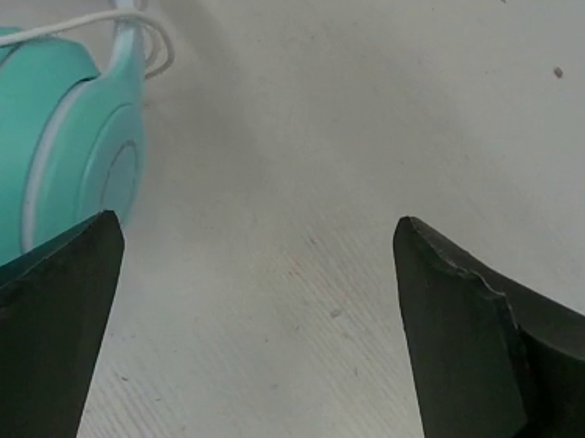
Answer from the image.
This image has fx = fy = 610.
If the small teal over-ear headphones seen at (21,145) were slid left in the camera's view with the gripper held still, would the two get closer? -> no
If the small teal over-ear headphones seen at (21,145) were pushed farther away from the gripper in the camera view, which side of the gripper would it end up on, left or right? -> left
